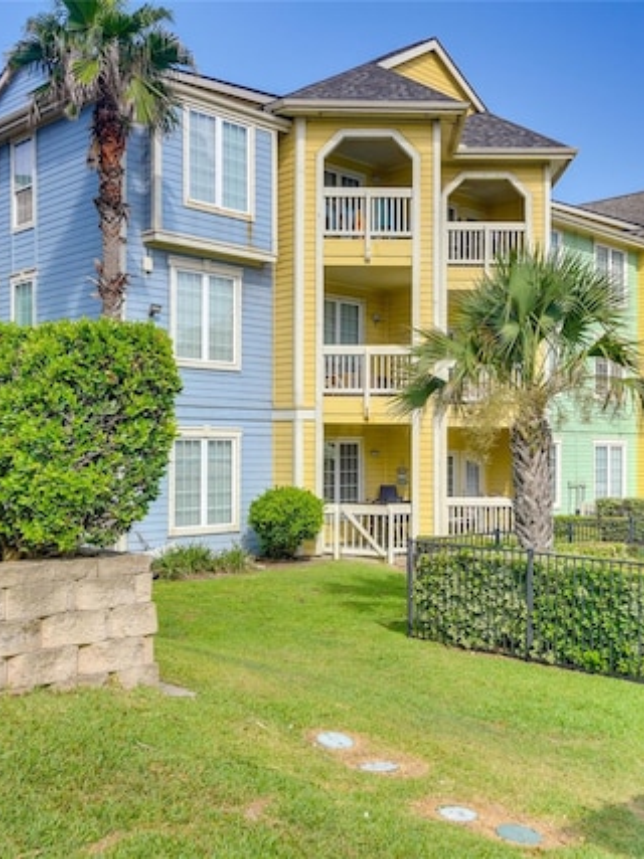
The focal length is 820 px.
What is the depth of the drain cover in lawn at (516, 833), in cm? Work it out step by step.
Edge pixels: (496, 829), (542, 839)
Actual size ≈ 27.5 cm
Size in pixels = √((542 − 496)² + (839 − 829)²) = 47 px
Depth = focal length × actual size / size in pixels = 820 × 27.5 / 47 = 479.8 cm
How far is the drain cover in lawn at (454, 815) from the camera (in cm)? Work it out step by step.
Edge pixels: (436, 810), (477, 817)
Actual size ≈ 24.9 cm
Size in pixels = √((477 − 436)² + (817 − 810)²) = 42 px
Depth = focal length × actual size / size in pixels = 820 × 24.9 / 42 = 486.1 cm
